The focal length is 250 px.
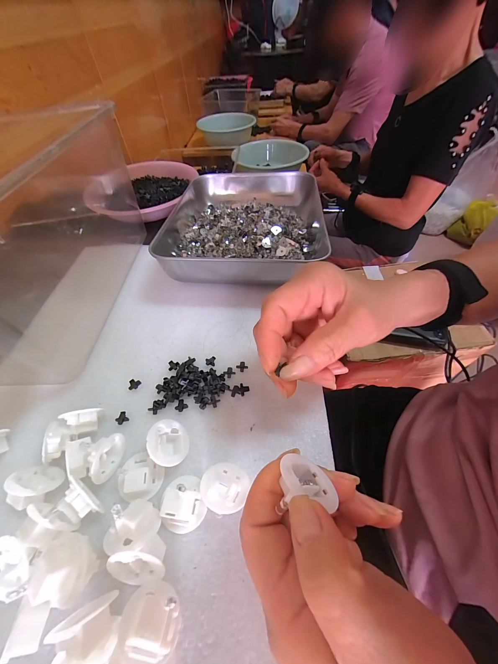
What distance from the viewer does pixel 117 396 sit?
0.223 metres

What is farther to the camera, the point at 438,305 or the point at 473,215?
the point at 473,215

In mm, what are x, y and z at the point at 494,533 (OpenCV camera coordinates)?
(200, 164, 203)

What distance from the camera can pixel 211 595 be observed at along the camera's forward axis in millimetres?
149

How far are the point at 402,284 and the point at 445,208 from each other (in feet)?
6.460

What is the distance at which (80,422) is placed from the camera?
189 mm

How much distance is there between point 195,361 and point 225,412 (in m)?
0.059

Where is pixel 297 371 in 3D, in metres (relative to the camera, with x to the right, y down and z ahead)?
(0.031, 0.026, 0.161)

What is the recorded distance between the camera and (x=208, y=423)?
0.685ft

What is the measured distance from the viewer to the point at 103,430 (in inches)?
8.14

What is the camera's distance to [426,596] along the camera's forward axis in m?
0.229

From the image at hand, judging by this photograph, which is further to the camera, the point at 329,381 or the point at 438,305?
the point at 438,305

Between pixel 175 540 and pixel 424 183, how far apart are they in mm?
857

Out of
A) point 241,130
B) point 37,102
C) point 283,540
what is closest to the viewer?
point 283,540

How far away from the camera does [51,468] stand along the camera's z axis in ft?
0.621

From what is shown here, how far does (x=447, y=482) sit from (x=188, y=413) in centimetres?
25.7

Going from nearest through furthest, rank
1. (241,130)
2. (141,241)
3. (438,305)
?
(438,305) → (141,241) → (241,130)

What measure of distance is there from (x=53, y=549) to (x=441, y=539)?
0.296 metres

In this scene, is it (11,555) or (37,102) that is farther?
(37,102)

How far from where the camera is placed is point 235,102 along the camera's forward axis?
5.101ft

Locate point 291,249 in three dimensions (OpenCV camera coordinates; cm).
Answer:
(5.4, -10.6, 32.0)

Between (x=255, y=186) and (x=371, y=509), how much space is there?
452 mm

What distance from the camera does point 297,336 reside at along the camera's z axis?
189mm
